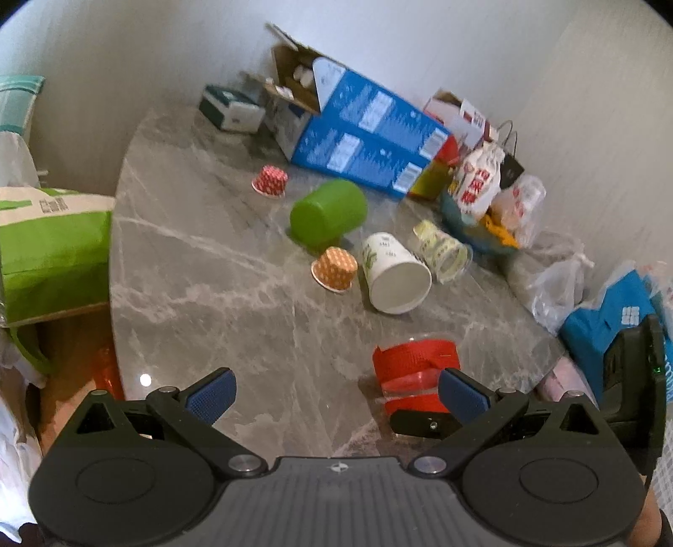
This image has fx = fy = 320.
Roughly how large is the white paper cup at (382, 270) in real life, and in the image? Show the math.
Real span ≈ 9.0 cm
Edges: (362, 252), (420, 304)
Span in the image = √((420 − 362)² + (304 − 252)²) = 78 px
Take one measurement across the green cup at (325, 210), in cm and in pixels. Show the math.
Real span ≈ 6.2 cm
Edges: (313, 192), (341, 235)
Span in the image = √((341 − 313)² + (235 − 192)²) = 51 px
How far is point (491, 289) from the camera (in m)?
0.60
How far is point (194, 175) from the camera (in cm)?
36.8
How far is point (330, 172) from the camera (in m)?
0.59
